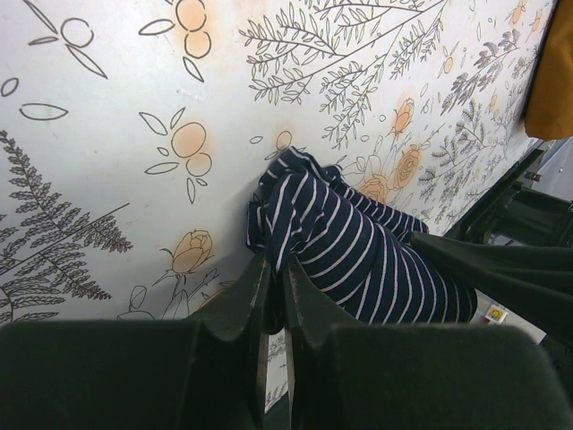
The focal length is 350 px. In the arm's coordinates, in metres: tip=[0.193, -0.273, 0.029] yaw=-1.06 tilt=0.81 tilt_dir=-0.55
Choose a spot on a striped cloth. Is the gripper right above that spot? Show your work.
Striped cloth: pixel (349, 239)
Going straight down, the gripper lands at: (254, 246)
Gap right in the image ≈ 0.022 m
Gap up in the image ≈ 0.011 m
Image right, in the arm's axes = (cos(yaw), sin(yaw)) = (cos(-1.06), sin(-1.06)) = (0.489, -0.872)
Image up, in the arm's axes = (-sin(yaw), cos(yaw)) = (0.872, 0.489)
Move = gap right × image right + gap up × image up = 0.022 × (0.489, -0.872) + 0.011 × (0.872, 0.489) = (0.020, -0.014) m
New position = tip + move = (0.193, -0.273) + (0.020, -0.014) = (0.213, -0.287) m
Distance to move = √(0.020² + (-0.014)²) = 0.024 m
Lined up (within 0.02 m)? 0.024 ≥ 0.02, so no
